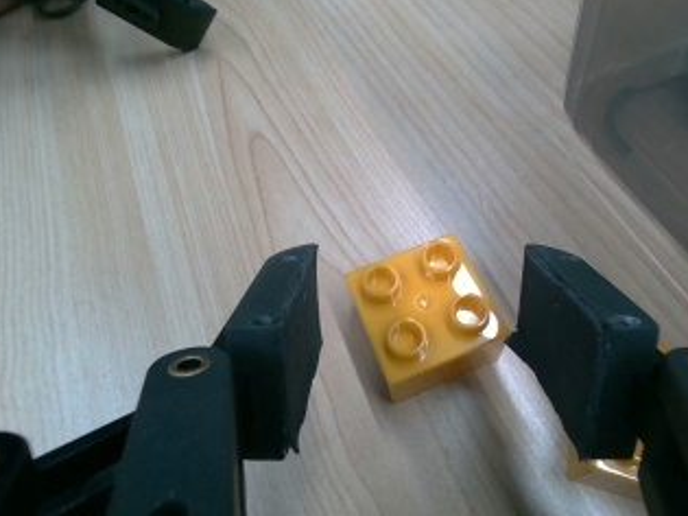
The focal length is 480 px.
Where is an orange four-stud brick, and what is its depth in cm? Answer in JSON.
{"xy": [426, 313], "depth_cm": 11.5}
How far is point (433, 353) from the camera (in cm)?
11.0
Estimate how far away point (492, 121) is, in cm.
17.2
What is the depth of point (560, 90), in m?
0.18
